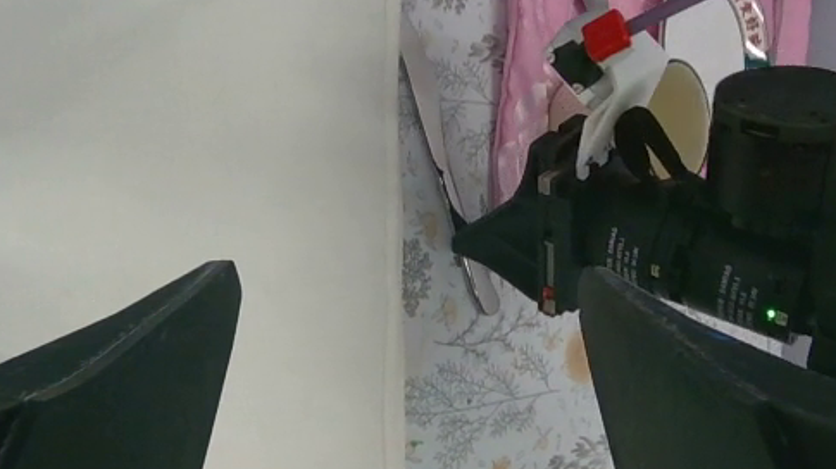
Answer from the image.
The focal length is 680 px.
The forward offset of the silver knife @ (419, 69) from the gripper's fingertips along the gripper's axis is 10.1 in.
